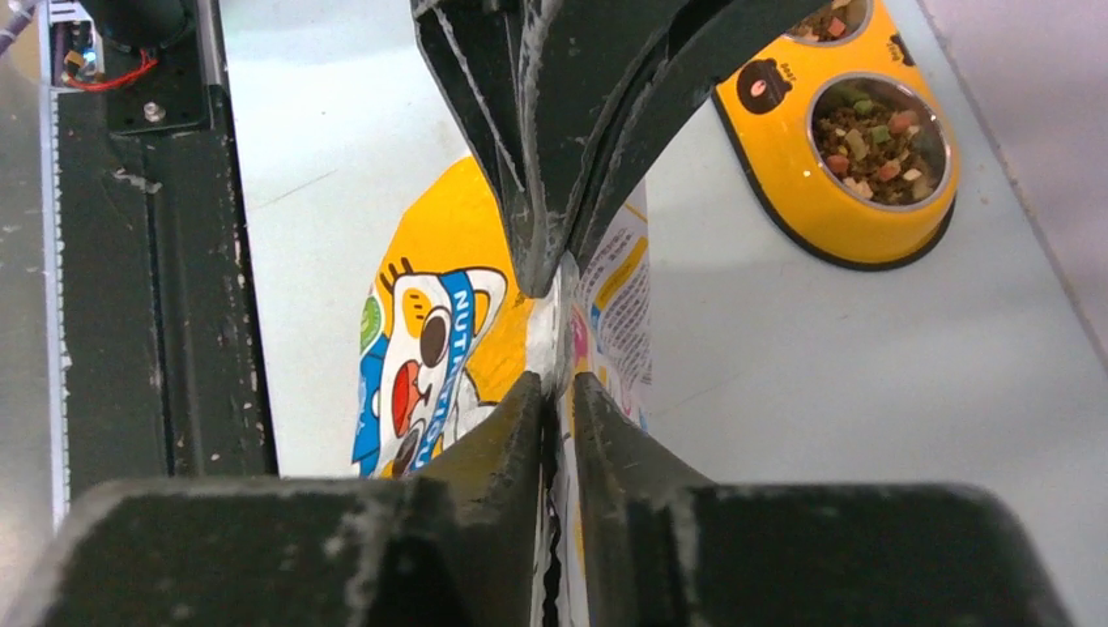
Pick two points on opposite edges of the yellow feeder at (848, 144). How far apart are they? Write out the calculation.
Actual span ≈ 18.7 cm
Opposite edges: (756, 194), (932, 99)
Span in the image = √((932 - 756)² + (194 - 99)²) = 200 px
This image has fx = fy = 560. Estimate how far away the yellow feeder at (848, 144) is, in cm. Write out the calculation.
Depth = focal length × actual span / span in the image = 560 × 18.7 / 200 = 52.4 cm
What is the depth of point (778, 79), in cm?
49.3
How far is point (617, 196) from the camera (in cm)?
13.3
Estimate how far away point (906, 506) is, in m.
0.03
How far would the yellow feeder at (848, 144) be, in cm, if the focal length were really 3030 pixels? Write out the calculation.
Depth = focal length × actual span / span in the image = 3030 × 18.7 / 200 = 283.3 cm
